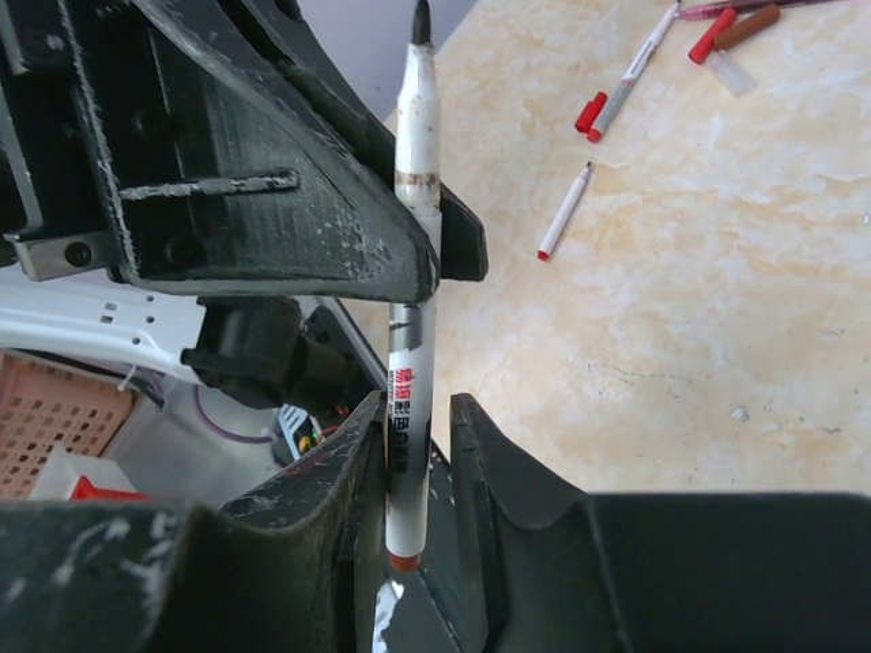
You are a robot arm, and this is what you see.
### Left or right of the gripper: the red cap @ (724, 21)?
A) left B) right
B)

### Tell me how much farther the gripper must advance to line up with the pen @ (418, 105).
0.9cm

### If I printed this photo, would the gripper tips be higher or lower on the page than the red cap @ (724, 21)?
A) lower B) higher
A)

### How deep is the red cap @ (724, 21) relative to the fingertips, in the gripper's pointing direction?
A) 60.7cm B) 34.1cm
B)

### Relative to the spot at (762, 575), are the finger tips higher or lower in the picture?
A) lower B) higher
B)

